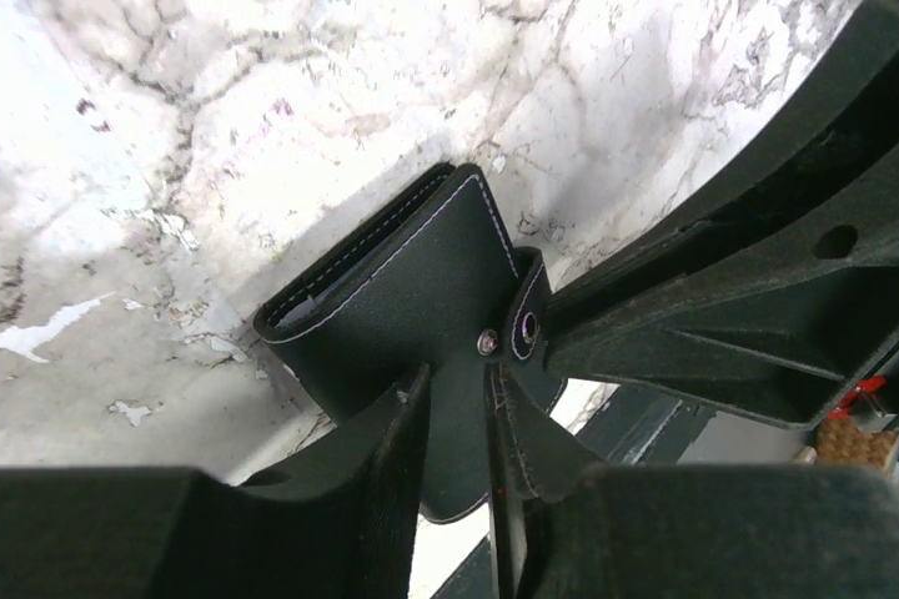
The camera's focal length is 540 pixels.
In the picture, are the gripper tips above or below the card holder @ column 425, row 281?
Below
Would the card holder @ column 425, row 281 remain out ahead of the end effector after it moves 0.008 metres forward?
Yes
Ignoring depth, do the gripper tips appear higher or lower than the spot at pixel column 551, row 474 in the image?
Higher
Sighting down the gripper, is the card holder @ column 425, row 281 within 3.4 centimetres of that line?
Yes
